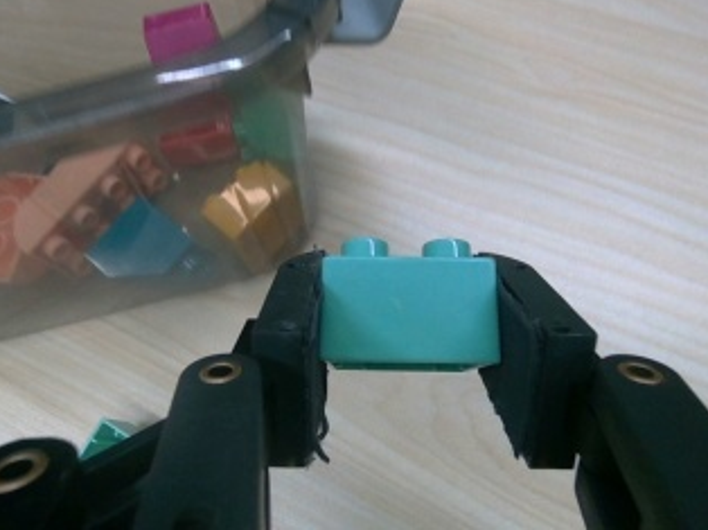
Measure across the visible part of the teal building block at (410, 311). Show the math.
Real span ≈ 2.0 cm
Endpoints: (410, 258), (410, 368)
Apparent span = 368 - 258 = 110 px
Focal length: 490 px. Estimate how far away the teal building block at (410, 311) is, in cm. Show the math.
Depth = focal length * real span / apparent span = 490 * 2.0 / 110 = 8.9 cm
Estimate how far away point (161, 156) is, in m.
0.117
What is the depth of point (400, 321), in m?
0.088
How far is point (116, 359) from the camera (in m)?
0.203
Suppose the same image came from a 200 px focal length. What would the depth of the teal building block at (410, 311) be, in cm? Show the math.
Depth = focal length * real span / apparent span = 200 * 2.0 / 110 = 3.6 cm
